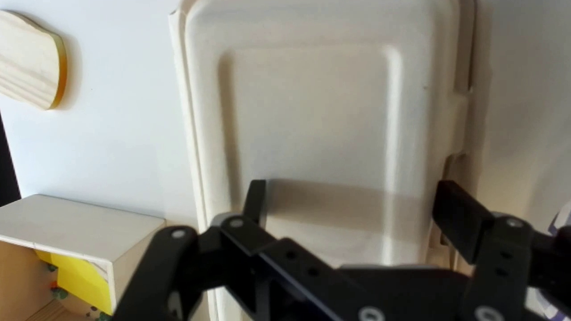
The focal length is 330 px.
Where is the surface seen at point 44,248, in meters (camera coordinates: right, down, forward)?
(-0.170, 0.061, 0.230)

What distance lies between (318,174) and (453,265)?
10.0 centimetres

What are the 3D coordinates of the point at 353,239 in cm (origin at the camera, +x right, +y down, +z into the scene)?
(3.3, 3.8, 15.9)

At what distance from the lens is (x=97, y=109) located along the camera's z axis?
25.8cm

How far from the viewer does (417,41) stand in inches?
5.08

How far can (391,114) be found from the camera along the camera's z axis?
139 mm

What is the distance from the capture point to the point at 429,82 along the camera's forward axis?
0.437 ft

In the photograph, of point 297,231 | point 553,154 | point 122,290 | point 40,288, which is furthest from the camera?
point 40,288

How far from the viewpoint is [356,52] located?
0.443 ft

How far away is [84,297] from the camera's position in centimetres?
29.5

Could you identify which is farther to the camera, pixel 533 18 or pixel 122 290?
pixel 122 290

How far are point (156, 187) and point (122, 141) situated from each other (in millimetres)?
45

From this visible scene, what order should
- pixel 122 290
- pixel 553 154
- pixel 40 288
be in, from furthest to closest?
pixel 40 288 > pixel 122 290 > pixel 553 154

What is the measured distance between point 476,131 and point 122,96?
238 mm

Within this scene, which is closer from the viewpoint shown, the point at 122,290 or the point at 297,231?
the point at 297,231

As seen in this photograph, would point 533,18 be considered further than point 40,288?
No

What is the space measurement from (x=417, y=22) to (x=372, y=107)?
37 mm

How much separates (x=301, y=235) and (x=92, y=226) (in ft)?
0.60

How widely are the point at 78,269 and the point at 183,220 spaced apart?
0.326 ft

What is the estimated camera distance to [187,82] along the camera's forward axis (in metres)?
0.16

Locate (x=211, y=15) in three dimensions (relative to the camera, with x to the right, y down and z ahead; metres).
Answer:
(-0.034, -0.066, 0.148)

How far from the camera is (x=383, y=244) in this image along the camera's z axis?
6.17 inches

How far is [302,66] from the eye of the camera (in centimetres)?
14.2
